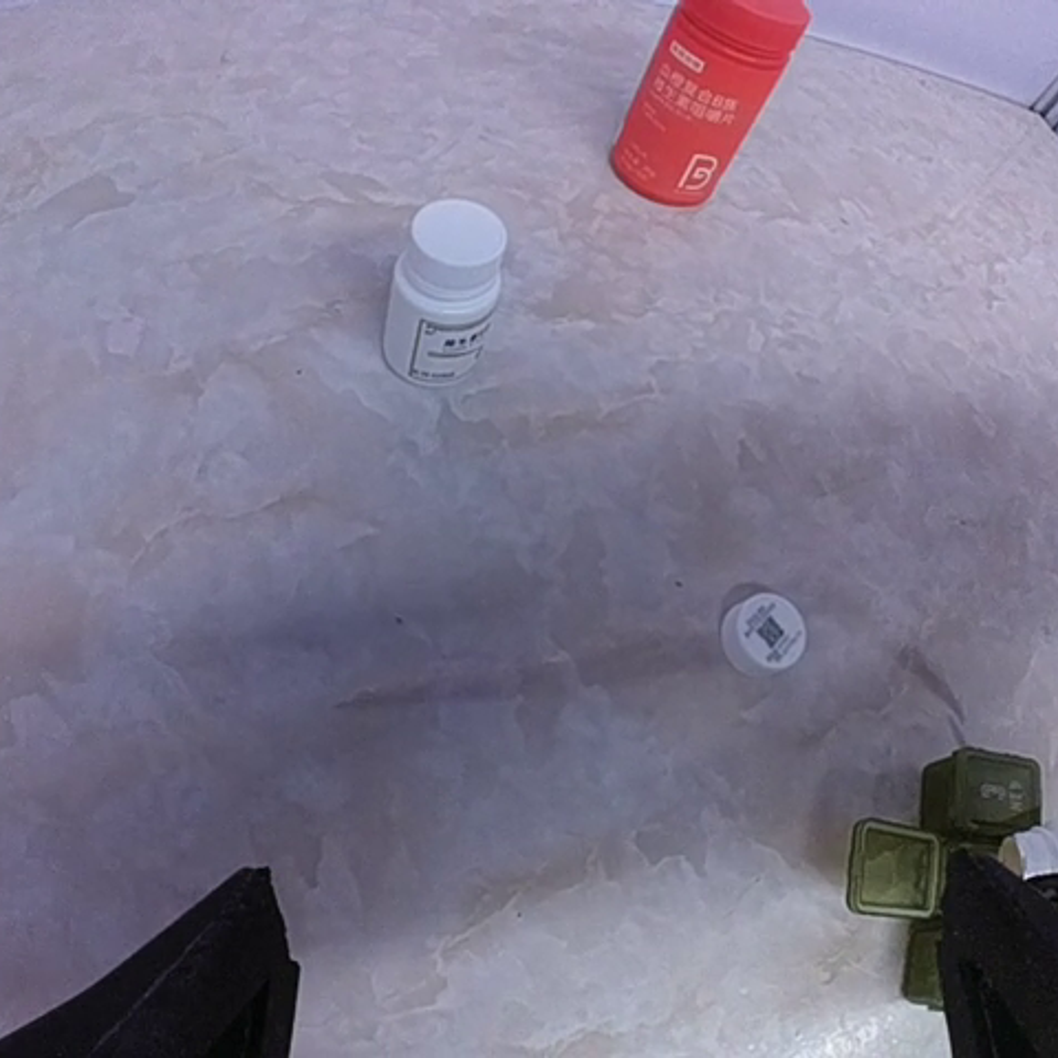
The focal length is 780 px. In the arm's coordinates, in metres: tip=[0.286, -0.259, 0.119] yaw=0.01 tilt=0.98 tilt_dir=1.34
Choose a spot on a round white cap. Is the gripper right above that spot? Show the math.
Round white cap: pixel (765, 629)
Going straight down, the gripper lands at: (473, 909)
Gap right in the image ≈ 0.089 m
Gap up in the image ≈ 0.086 m
Image right, in the arm's axes = (cos(yaw), sin(yaw)) = (cos(0.01), sin(0.01)) = (1.000, 0.010)
Image up, in the arm's axes = (-sin(yaw), cos(yaw)) = (-0.010, 1.000)
Move = gap right × image right + gap up × image up = 0.089 × (1.000, 0.010) + 0.086 × (-0.010, 1.000) = (0.088, 0.087) m
Goal = tip + move = (0.286, -0.259) + (0.088, 0.087) = (0.374, -0.172) m
Distance to move = √(0.088² + 0.087²) = 0.124 m
Lined up (within 0.02 m)? 0.124 ≥ 0.02, so no
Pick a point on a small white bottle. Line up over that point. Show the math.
Small white bottle: pixel (448, 281)
Going straight down, the gripper lands at: (473, 909)
Gap right in the image ≈ -0.025 m
Gap up in the image ≈ 0.162 m
Image right, in the arm's axes = (cos(yaw), sin(yaw)) = (cos(0.01), sin(0.01)) = (1.000, 0.010)
Image up, in the arm's axes = (-sin(yaw), cos(yaw)) = (-0.010, 1.000)
Move = gap right × image right + gap up × image up = -0.025 × (1.000, 0.010) + 0.162 × (-0.010, 1.000) = (-0.027, 0.162) m
Goal = tip + move = (0.286, -0.259) + (-0.027, 0.162) = (0.259, -0.097) m
Distance to move = √((-0.027)² + 0.162²) = 0.164 m
Lined up to begin with (within 0.02 m)? 0.164 ≥ 0.02, so no
